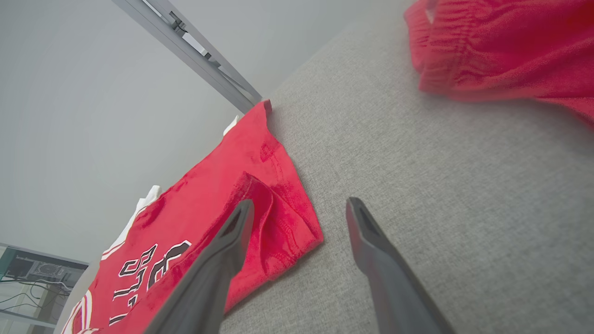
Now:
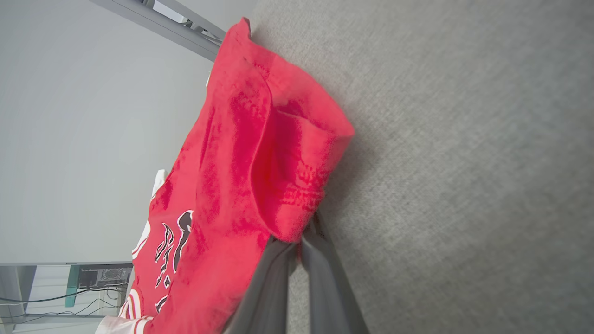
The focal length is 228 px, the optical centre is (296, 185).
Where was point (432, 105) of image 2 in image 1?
[380, 214]
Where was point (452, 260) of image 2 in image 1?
[372, 309]
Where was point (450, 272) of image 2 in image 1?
[370, 316]
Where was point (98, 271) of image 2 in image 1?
[34, 262]
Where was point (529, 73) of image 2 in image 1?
[429, 214]
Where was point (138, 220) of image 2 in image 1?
[102, 221]
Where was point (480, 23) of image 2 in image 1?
[413, 177]
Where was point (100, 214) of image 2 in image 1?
[67, 205]
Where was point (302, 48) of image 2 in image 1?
[311, 141]
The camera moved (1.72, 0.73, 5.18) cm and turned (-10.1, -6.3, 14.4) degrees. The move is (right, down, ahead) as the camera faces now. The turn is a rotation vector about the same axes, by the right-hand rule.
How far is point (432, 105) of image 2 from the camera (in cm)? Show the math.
Match in image 1: (380, 214)
Lens distortion: small
Corrected for the turn = (380, 214) rotated by (10.1, 6.3, -14.4) degrees = (409, 148)
Shift in y = 148 - 105 = 43 px
Pixels from centre = 148 - 185 = -37 px
Depth = (focal length * move down - pixels from centre * move ahead) / shift = (228 * 0.73 - (-37) * 5.18) / 43 = (166.44 - (-191.66)) / 43 = 358.1 / 43 = 8.3 cm
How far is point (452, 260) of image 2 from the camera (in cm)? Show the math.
Match in image 1: (372, 309)
Lens distortion: small
Corrected for the turn = (372, 309) rotated by (10.1, 6.3, -14.4) degrees = (418, 241)
Shift in x = 418 - 452 = -34 px
Pixels from centre = 418 - 296 = 122 px
Depth = (focal length * move right - pixels from centre * move ahead) / shift = (228 * 1.72 - 122 * 5.18) / (-34) = (392.16 - 631.96) / (-34) = -239.8 / (-34) = 7.1 cm
